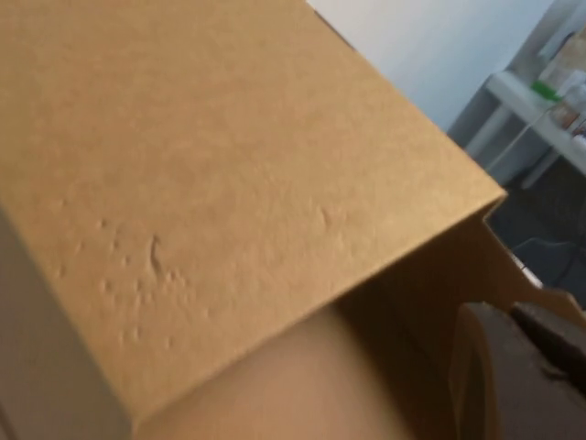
how far away is pixel (x=520, y=44) from the camera in this shot
Give it in centimetres. -> 114.3
For this image, determine the depth of pixel (x=450, y=120). Give it in centimetres. -> 120.7
How distant is pixel (x=532, y=89) from pixel (x=450, y=120) in centimetres? -> 18.4
camera to pixel (x=356, y=27) longer than camera to pixel (x=472, y=325)? Return a boolean. -> True
Please compute the straight-line distance between pixel (x=356, y=27) and pixel (x=476, y=360). Give it in centimetres. -> 64.8
Roughly how far is pixel (x=554, y=369) from pixel (x=520, y=44) in the actual scene in centimetres? -> 120.0
Could you figure out which of pixel (x=476, y=360) and pixel (x=532, y=89) is farther away? -> pixel (x=532, y=89)
please estimate depth for pixel (x=554, y=369)
Give it in centimetres. -> 8.9
